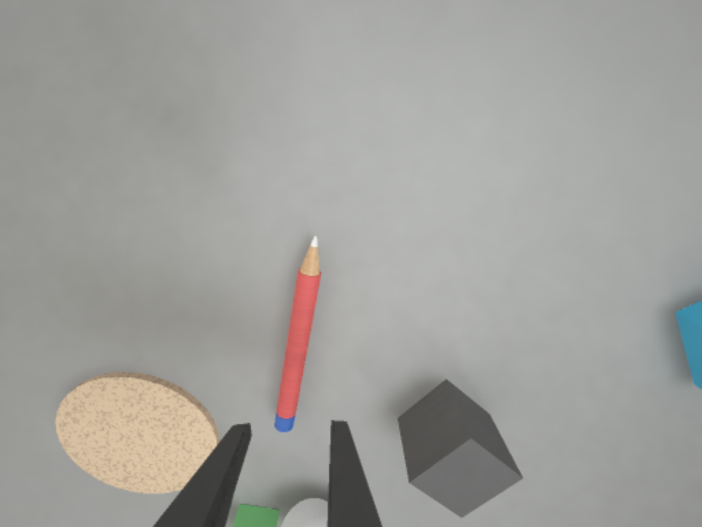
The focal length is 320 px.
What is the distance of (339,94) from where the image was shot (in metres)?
0.126

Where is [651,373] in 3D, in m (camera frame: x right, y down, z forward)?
(0.164, 0.060, 0.175)

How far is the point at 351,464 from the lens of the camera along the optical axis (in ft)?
0.322

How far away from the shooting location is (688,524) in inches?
8.69

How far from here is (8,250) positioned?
14.7 cm

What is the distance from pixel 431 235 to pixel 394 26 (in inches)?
3.24

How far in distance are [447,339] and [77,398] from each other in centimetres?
20.1

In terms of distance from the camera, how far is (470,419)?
15.7cm

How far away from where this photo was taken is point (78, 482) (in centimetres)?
20.2

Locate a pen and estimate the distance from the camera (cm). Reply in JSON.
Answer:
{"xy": [298, 338], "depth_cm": 15.3}

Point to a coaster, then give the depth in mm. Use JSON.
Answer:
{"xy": [136, 431], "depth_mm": 182}

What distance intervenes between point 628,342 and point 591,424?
5.7cm

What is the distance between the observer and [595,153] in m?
0.134

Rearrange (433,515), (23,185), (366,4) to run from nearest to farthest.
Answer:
(366,4), (23,185), (433,515)

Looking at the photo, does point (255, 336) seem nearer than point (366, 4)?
No

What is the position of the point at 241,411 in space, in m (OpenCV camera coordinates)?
(-0.062, 0.084, 0.182)

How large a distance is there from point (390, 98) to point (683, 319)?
17.7 centimetres

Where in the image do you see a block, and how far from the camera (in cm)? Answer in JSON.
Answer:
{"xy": [455, 450], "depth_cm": 14.2}

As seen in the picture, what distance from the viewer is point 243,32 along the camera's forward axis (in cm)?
11.8

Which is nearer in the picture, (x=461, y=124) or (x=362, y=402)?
(x=461, y=124)
